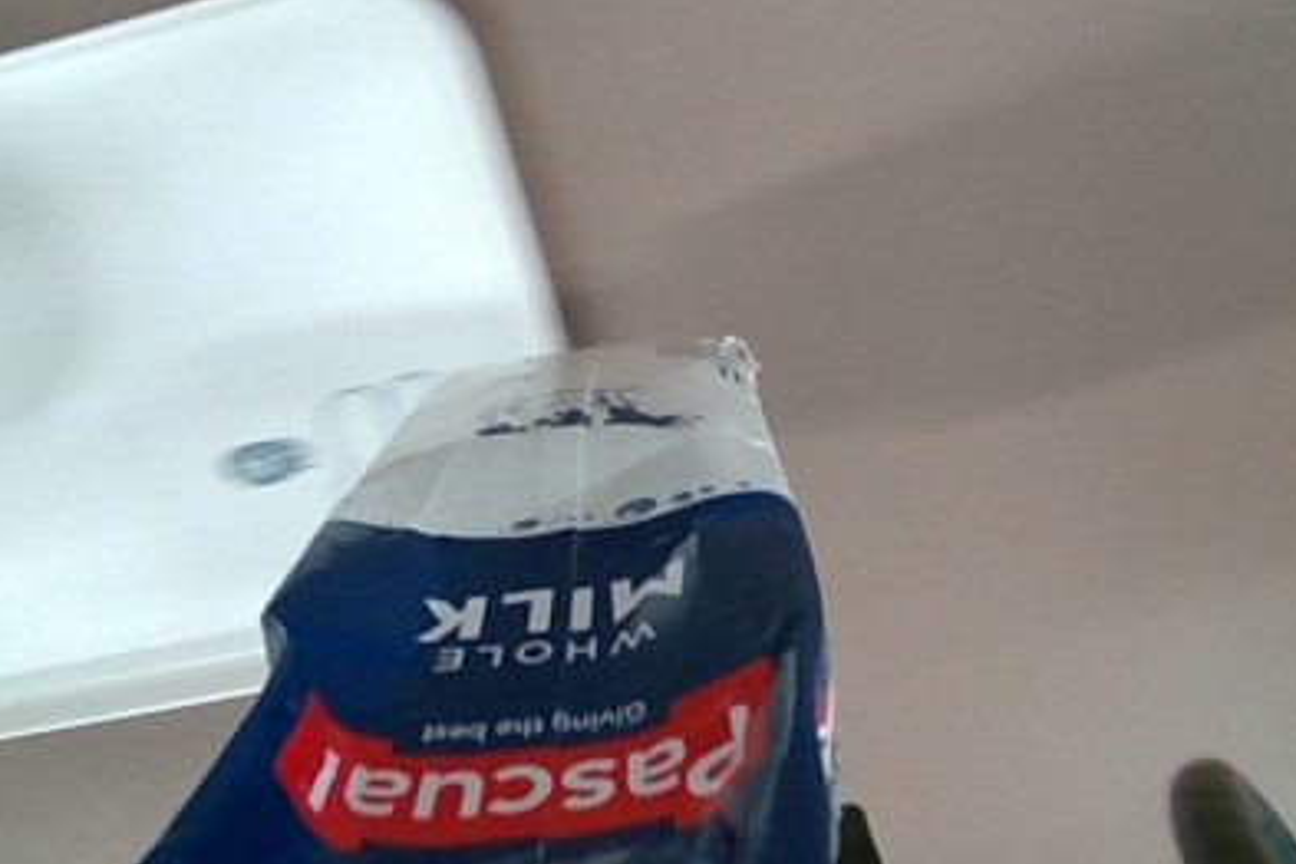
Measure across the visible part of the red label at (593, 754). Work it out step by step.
Physical size ≈ 5.1 cm
Opposite edges: (279, 780), (765, 741)
Apparent size = √((765 - 279)² + (780 - 741)²) = 488 px
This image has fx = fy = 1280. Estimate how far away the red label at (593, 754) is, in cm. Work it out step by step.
Depth = focal length · physical size / apparent size = 1280 · 5.1 / 488 = 13.4 cm
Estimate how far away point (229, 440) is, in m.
0.397
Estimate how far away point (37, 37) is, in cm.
34.2
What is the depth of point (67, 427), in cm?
39.6
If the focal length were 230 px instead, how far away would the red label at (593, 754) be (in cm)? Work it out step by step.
Depth = focal length · physical size / apparent size = 230 · 5.1 / 488 = 2.4 cm
